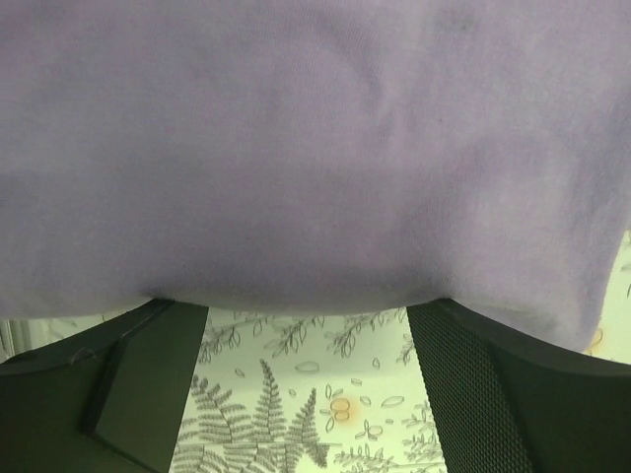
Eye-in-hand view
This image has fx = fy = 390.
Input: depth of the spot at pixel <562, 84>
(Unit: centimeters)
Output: 12.9 cm
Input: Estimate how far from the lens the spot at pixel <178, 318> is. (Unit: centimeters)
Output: 11.9 cm
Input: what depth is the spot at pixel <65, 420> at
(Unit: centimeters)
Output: 6.4 cm
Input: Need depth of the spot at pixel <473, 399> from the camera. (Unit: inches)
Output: 3.4 in
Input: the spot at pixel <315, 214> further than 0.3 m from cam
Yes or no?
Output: no
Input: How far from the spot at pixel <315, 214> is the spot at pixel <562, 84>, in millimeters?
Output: 95 mm
